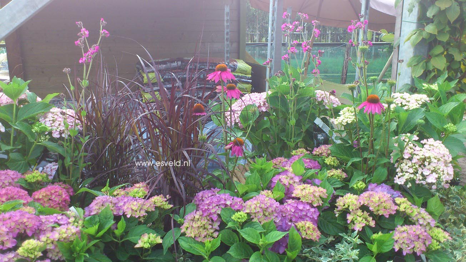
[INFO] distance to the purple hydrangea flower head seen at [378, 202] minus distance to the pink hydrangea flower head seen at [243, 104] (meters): -0.57
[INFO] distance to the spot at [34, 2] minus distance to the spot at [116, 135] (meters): 0.38
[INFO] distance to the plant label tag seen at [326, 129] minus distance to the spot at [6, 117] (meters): 0.37
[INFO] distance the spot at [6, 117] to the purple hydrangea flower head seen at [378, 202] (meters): 1.32
